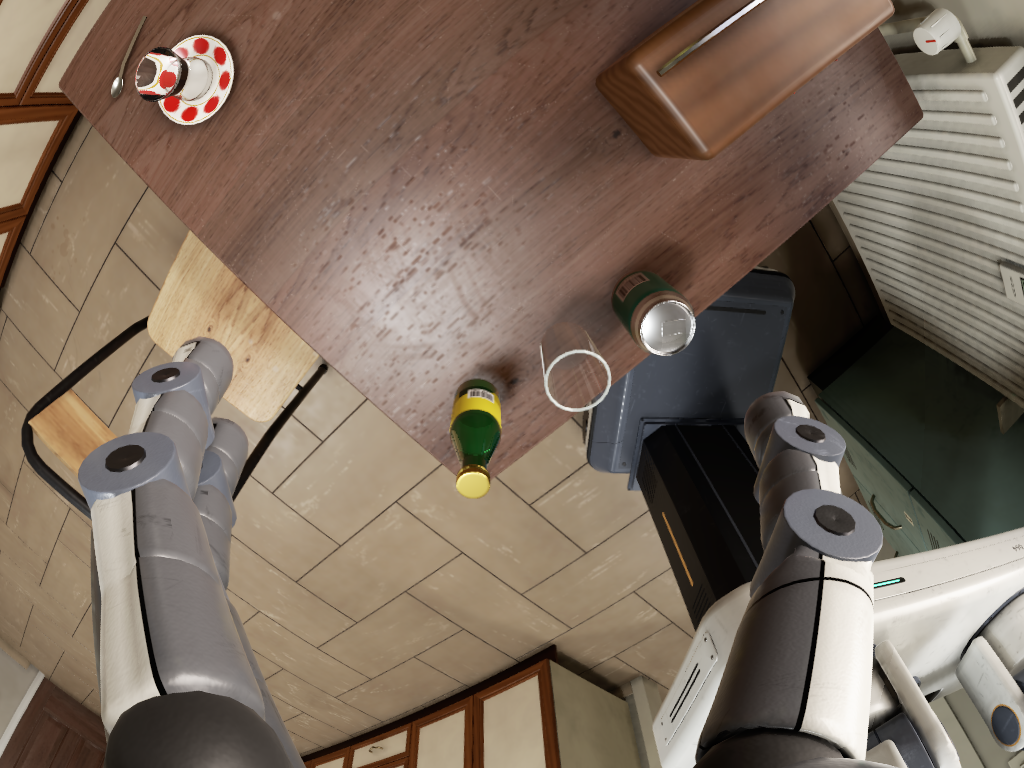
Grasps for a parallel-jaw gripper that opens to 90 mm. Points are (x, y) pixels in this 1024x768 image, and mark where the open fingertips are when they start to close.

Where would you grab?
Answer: [[534, 382], [612, 354]]

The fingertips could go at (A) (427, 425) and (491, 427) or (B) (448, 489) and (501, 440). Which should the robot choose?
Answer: B

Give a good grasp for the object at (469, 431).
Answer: [[446, 458], [501, 460]]

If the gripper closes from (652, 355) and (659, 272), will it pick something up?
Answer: Yes

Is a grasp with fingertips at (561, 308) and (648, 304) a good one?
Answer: No

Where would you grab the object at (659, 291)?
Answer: [[624, 345], [688, 285]]

